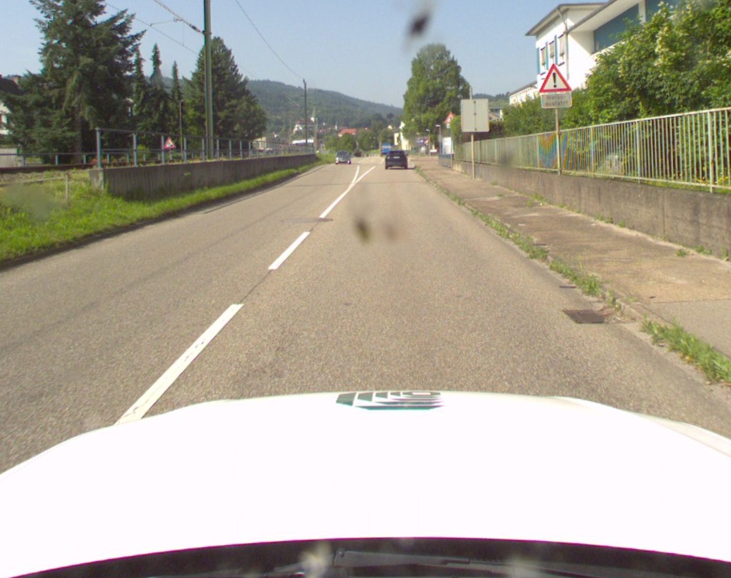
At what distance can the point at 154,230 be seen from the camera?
13.3m

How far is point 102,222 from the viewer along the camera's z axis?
41.4 ft

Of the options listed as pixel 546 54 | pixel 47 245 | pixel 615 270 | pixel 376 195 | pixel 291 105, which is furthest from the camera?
pixel 291 105

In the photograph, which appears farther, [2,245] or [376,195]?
[376,195]

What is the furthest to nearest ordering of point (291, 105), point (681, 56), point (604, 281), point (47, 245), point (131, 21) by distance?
point (291, 105), point (131, 21), point (47, 245), point (681, 56), point (604, 281)

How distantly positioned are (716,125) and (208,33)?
2272cm

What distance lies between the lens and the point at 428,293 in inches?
281

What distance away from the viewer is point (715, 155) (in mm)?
7971

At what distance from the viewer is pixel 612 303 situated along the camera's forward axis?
6.40 meters

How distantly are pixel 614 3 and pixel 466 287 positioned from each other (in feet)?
71.3

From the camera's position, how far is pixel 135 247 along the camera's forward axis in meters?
11.1

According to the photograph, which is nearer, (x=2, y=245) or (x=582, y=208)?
(x=2, y=245)

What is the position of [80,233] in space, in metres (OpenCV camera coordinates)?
(-4.99, -0.99, 11.38)

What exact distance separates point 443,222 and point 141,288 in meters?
7.66

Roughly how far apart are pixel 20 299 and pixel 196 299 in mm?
2021

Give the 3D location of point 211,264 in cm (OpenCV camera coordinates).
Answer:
(-216, -37, 916)

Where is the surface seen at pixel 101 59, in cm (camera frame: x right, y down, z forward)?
(-2210, -1875, 5114)

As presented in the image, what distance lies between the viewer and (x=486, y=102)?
93.8ft

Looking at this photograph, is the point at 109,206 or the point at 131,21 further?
the point at 131,21

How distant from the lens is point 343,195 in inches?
894

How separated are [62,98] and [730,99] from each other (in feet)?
189

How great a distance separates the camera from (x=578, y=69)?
98.9 ft

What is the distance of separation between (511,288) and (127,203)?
36.6ft
